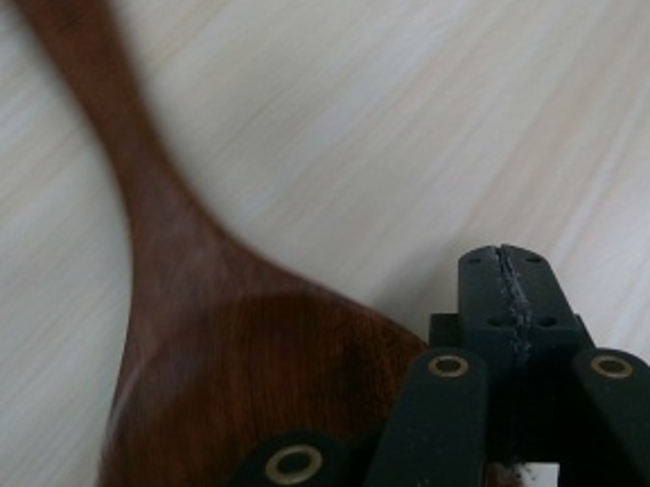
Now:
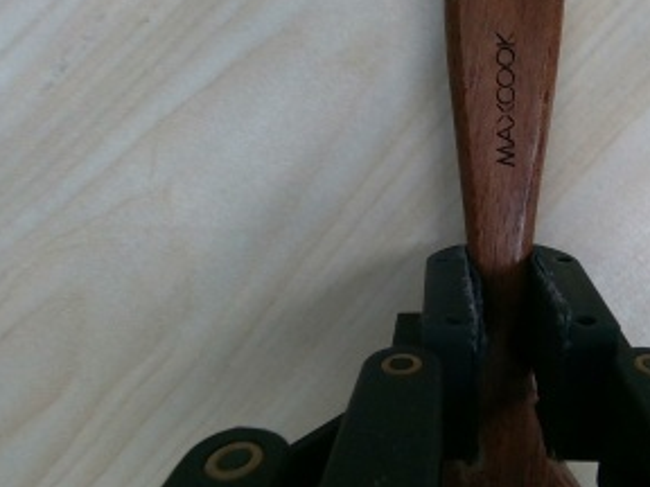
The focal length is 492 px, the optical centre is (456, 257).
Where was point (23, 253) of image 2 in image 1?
out of view
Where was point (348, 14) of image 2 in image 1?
out of view
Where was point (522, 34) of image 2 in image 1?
out of view
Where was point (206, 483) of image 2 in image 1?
on the gripper
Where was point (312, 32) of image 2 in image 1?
out of view
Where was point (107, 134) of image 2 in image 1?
out of view
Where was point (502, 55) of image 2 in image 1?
out of view
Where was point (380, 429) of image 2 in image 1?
on the gripper
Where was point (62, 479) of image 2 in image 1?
out of view
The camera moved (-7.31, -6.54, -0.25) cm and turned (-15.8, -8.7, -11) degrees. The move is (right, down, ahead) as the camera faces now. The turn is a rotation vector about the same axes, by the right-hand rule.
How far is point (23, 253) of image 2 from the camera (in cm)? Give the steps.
Same point in image 1: out of view, so can't triangulate
Estimated depth: about 10.7 cm
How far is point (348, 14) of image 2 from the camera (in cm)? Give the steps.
Same point in image 1: out of view, so can't triangulate
Estimated depth: about 10.5 cm
